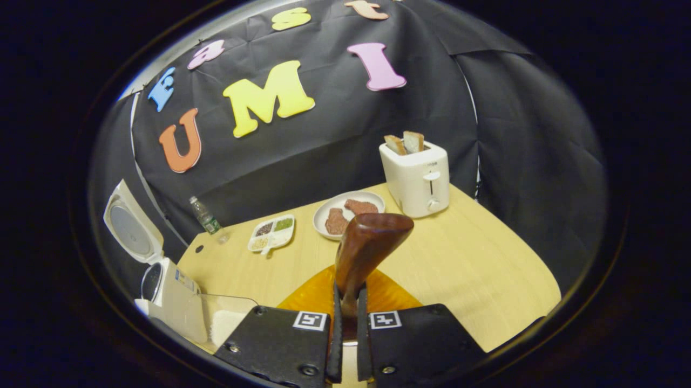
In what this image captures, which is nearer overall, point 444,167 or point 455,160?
point 444,167

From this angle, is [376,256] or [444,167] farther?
[444,167]

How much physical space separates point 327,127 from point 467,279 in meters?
0.654

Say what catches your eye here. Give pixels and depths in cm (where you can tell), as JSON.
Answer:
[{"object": "divided dish", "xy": [271, 232], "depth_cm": 48.5}, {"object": "cooker", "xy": [168, 286]}, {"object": "water bottle", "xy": [208, 218]}, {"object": "wooden spoon", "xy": [366, 249], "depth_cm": 7.6}, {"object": "toaster", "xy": [415, 175], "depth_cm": 32.1}]

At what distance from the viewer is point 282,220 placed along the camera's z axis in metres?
0.537

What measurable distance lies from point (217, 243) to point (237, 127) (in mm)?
532

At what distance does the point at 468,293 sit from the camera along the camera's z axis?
0.181 m

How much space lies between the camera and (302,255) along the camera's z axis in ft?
1.241

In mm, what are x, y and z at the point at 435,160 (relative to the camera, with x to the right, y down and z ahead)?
(176, -83, 306)

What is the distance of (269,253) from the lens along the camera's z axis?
41.1cm

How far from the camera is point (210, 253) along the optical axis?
463mm

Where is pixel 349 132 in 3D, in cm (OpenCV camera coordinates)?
(0.7, -27.7, 60.9)

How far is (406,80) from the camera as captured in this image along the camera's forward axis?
532mm

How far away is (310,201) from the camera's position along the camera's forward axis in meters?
0.702

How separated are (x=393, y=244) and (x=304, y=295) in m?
0.069

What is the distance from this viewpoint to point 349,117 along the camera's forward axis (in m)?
0.585

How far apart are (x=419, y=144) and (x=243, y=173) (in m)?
0.646

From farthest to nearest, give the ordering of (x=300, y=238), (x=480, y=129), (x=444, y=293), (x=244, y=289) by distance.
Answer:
1. (x=480, y=129)
2. (x=300, y=238)
3. (x=244, y=289)
4. (x=444, y=293)
